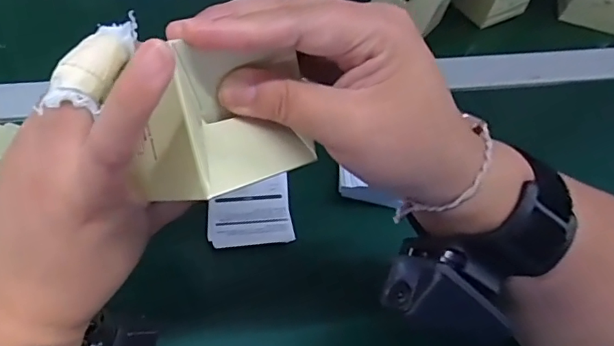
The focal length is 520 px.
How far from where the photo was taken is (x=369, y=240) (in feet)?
1.170

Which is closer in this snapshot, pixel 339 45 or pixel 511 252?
pixel 339 45

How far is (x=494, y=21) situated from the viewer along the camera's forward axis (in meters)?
0.572

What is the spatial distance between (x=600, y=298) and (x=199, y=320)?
0.741ft

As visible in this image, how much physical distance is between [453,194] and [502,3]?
388mm

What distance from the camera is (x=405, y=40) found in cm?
20.4

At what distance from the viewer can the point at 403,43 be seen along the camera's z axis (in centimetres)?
20.3

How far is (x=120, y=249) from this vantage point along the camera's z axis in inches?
8.37

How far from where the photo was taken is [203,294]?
0.349 metres

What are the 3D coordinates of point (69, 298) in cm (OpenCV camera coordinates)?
(-9.8, 5.2, 20.1)

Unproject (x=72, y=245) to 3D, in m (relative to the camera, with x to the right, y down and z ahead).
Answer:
(-0.093, 0.029, 0.193)

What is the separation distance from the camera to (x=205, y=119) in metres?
0.206

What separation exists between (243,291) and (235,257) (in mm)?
23

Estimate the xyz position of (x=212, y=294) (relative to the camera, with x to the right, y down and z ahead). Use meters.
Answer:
(-0.066, 0.083, 0.350)

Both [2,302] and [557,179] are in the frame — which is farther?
[557,179]

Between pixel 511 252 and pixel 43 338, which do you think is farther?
pixel 511 252

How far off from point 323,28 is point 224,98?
0.048 meters

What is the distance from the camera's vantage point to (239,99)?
0.208 m

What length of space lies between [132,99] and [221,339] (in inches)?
9.00

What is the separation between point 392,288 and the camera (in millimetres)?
246
